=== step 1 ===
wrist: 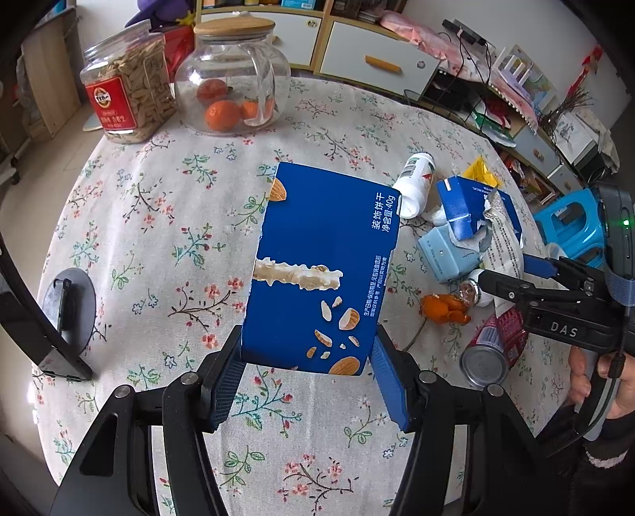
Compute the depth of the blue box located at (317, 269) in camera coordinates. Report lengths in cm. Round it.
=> ~10 cm
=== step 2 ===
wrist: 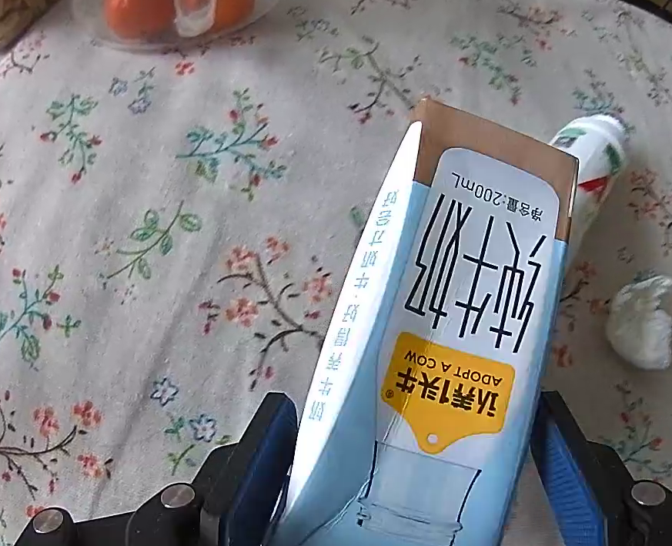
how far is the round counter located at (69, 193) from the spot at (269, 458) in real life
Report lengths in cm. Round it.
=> ~15 cm
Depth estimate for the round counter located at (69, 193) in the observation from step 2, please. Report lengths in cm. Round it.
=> ~17 cm
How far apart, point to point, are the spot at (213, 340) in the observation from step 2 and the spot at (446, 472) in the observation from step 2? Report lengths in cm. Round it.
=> ~10 cm
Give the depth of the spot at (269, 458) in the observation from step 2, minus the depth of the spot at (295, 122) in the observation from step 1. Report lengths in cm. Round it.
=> -17 cm
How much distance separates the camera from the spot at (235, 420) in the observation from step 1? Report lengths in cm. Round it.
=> ~13 cm
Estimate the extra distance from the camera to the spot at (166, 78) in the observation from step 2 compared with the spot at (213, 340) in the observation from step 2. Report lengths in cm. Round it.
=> ~4 cm
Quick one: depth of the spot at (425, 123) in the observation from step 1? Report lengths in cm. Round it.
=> ~35 cm
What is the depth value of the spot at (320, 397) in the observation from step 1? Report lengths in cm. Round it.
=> ~15 cm
